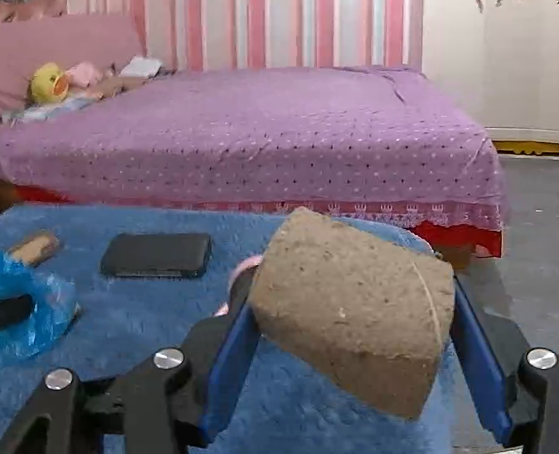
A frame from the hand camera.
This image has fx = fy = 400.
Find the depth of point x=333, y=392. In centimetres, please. 32.4 cm.
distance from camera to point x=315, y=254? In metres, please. 0.113 m.
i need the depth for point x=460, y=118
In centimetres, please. 113.5 cm.
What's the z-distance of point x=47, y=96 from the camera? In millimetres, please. 1759 mm.
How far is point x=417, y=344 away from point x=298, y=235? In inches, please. 1.8 in.
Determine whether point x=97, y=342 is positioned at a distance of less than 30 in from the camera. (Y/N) Y.
